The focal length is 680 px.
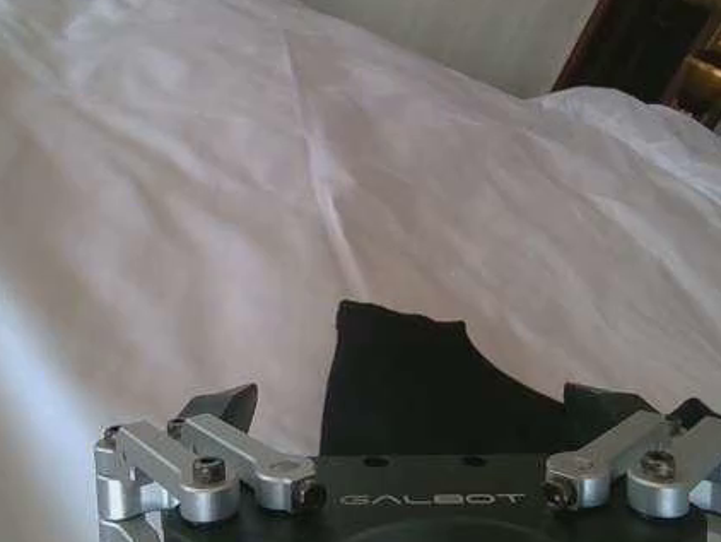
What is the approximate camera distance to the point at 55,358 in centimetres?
24.9

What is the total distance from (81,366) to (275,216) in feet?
0.591

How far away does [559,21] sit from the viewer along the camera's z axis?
3.362 metres

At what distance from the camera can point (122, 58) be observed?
0.565 m

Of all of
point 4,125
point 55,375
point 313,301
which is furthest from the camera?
point 4,125

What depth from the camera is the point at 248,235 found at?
1.243 feet

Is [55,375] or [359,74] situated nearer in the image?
[55,375]

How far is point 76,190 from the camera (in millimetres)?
359

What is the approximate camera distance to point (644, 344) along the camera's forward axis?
477mm

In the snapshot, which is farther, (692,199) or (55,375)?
(692,199)

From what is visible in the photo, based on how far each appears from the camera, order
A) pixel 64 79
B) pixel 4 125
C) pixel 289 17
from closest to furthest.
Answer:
pixel 4 125 → pixel 64 79 → pixel 289 17

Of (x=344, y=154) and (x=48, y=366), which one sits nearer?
(x=48, y=366)

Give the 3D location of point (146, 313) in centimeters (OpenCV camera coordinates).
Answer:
(-9.1, 1.8, 29.1)

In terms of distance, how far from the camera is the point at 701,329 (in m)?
0.556

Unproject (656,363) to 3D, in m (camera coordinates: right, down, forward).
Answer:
(0.204, 0.063, 0.460)

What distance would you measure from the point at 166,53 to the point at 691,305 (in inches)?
20.69

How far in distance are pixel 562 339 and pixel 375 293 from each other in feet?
0.469

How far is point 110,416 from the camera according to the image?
23.7 cm

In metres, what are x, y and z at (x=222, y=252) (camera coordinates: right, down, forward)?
(-0.071, -0.010, 0.354)

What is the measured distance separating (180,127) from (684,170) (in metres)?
1.017

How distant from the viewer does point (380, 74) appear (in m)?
0.872

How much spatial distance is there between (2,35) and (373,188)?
316 mm

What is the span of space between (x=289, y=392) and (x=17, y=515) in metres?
0.107
